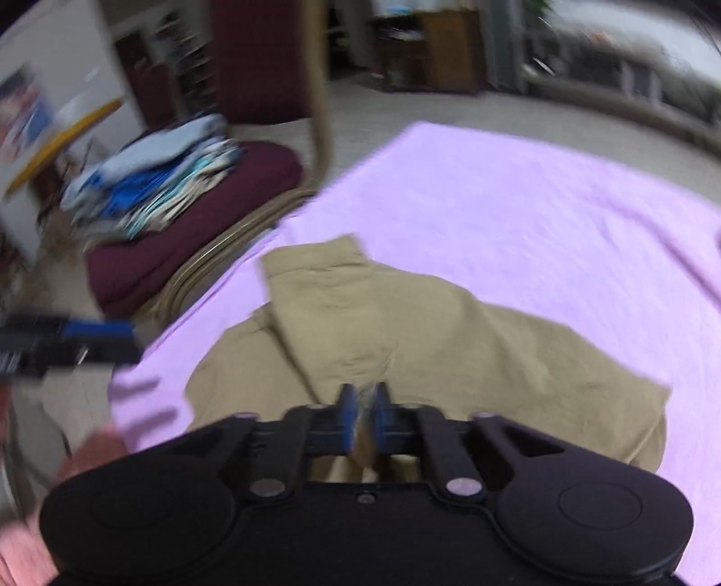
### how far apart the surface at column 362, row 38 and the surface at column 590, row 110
8 ft

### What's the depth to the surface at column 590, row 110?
5 ft

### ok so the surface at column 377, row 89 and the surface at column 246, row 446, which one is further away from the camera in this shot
The surface at column 377, row 89

